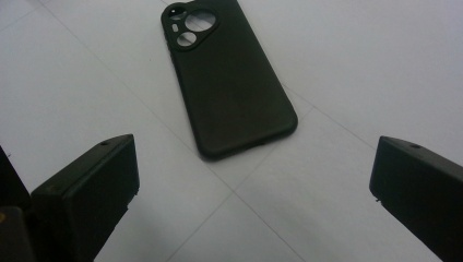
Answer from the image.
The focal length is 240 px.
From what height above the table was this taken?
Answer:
Around 172 mm.
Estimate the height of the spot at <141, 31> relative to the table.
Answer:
Around 0 mm.
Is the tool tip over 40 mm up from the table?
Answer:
Yes.
